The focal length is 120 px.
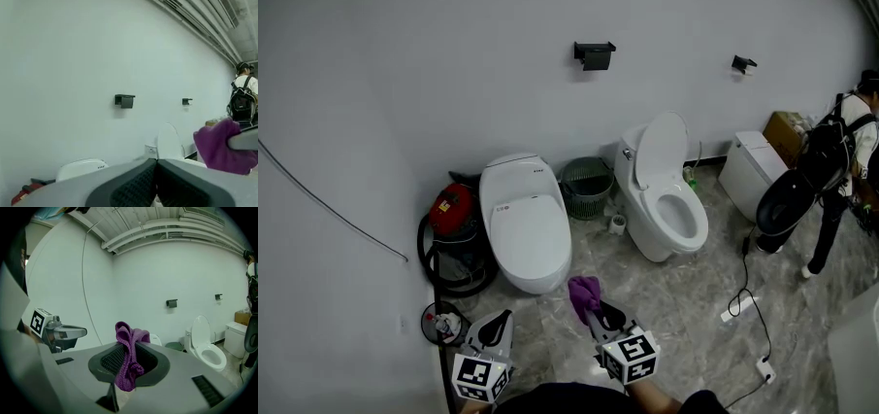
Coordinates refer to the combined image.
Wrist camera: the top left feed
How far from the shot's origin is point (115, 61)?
1264mm

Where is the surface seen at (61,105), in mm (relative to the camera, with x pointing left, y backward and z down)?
(569, -1019, 22)

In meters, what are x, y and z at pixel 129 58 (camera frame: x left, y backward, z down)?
(0.006, -1.345, -0.503)

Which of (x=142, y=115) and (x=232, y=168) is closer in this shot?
(x=232, y=168)

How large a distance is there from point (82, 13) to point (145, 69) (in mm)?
927

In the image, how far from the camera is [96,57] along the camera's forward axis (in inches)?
45.72

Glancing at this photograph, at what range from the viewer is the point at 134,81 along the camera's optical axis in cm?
138.4

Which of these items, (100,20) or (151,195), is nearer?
(151,195)

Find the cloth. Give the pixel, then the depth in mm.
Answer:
(222,146), 165 mm

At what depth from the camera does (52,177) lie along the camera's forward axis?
2.954 feet

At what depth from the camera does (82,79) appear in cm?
110.6

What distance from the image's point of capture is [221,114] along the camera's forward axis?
114.32 inches

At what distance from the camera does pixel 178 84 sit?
180.3cm

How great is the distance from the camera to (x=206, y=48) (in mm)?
2416

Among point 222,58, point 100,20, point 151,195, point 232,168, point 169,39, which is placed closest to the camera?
point 151,195

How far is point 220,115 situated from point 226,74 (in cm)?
151.8

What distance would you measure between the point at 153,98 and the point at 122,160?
0.82 meters

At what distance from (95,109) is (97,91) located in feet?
0.55
